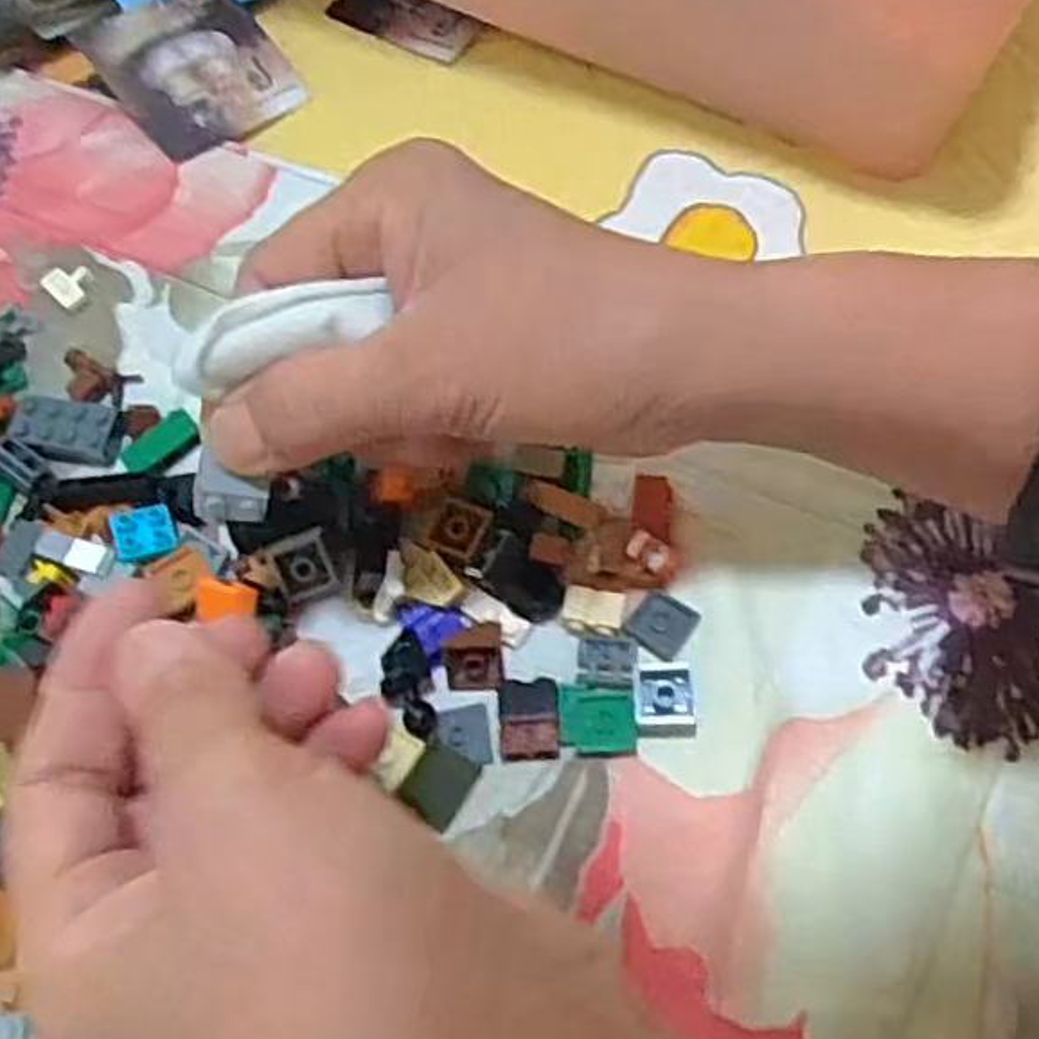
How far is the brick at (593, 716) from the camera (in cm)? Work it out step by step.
Edges: (559, 720), (636, 720)
Real size: about 2.0 cm
Apparent size = 636 - 559 = 77 px
Focal length: about 1110 px
Distance from the camera = focal length * real size / apparent size = 1110 * 2.0 / 77 = 28.8 cm
